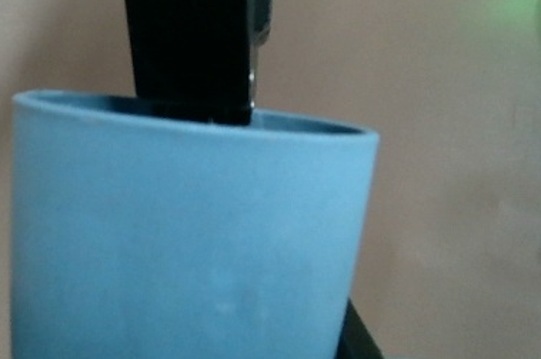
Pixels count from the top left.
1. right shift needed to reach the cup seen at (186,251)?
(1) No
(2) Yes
(2) Yes
